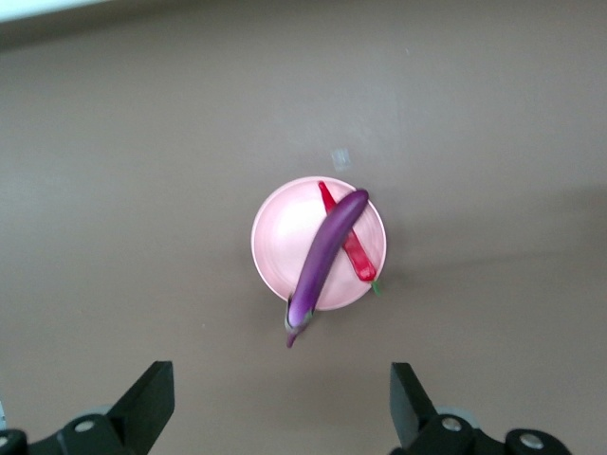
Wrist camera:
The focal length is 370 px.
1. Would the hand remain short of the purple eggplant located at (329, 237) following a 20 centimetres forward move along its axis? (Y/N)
Y
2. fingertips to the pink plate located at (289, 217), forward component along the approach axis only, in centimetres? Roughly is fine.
40 centimetres
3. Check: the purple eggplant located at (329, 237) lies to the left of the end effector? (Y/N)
N
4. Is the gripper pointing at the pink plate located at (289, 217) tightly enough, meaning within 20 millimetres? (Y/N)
N
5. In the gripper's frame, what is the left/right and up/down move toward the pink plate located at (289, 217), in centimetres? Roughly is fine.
left: 2 centimetres / up: 5 centimetres
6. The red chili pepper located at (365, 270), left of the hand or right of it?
right
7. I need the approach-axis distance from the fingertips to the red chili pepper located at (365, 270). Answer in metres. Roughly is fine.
0.36 metres
